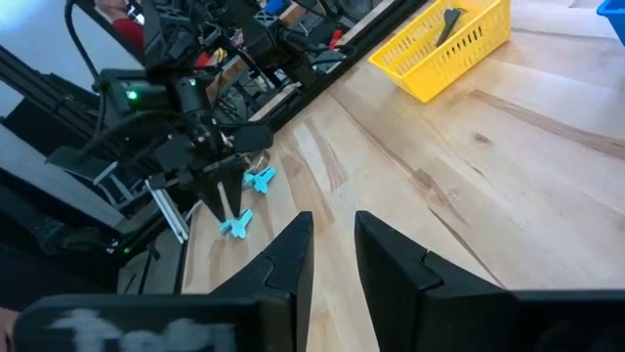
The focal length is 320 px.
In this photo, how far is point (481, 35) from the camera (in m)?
0.357

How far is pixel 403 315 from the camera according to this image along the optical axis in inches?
2.68

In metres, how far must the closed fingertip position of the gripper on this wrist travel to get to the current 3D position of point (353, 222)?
0.249

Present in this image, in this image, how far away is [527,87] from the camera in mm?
315

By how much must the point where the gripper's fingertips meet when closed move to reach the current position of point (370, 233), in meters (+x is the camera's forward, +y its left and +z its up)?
(-0.022, -0.006, 0.002)

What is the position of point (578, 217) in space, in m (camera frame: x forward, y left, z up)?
(0.217, -0.185, -0.030)

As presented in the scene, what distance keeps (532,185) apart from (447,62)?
0.597ft

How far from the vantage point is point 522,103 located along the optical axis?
30.8 cm

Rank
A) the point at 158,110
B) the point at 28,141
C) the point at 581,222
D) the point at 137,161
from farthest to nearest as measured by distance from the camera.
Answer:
the point at 28,141 → the point at 137,161 → the point at 158,110 → the point at 581,222

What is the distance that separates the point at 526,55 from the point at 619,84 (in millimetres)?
104

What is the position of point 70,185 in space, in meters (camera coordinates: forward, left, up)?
(3.015, 2.292, -0.111)

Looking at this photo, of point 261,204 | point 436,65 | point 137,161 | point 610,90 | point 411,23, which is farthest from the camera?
point 137,161

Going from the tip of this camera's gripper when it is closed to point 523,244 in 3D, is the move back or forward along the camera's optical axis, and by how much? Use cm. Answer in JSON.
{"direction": "forward", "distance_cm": 11.9}

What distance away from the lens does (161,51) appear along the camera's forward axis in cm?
39.8

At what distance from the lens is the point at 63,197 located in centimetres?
301.5

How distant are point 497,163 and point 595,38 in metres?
0.160

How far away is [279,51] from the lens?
1.877ft

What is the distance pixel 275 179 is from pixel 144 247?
0.420 m

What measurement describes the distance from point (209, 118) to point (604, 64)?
1.374 ft

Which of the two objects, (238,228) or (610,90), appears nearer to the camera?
(610,90)

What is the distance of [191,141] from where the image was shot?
392mm

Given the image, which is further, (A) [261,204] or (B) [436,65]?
(A) [261,204]

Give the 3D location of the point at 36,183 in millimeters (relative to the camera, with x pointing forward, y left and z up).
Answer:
(2908, 2529, -90)

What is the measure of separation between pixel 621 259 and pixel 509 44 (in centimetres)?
28.0

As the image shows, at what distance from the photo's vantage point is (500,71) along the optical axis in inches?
13.93

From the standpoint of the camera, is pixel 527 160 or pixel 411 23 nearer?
pixel 527 160

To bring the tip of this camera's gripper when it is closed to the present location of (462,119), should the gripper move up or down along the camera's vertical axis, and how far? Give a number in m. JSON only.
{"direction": "up", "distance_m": 0.077}
